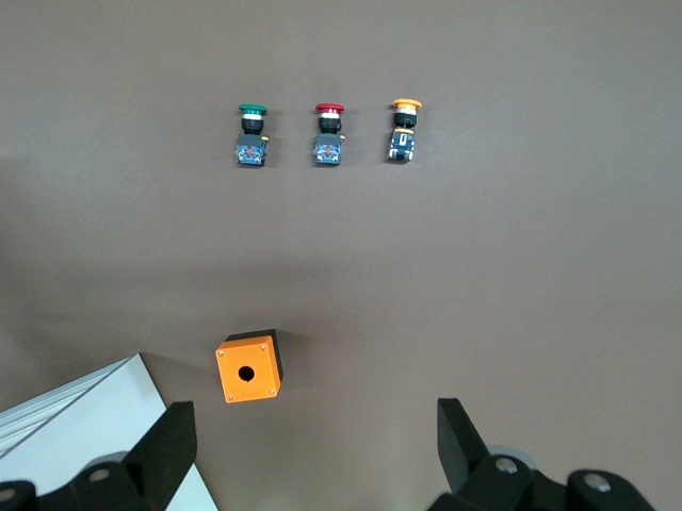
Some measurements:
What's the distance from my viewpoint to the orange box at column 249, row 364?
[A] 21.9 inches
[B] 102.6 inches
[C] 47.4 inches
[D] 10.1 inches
[A] 21.9 inches
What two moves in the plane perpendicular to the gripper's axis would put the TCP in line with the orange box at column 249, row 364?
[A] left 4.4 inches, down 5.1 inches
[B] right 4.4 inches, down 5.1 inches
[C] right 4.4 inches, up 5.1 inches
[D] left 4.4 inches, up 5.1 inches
[A] left 4.4 inches, down 5.1 inches
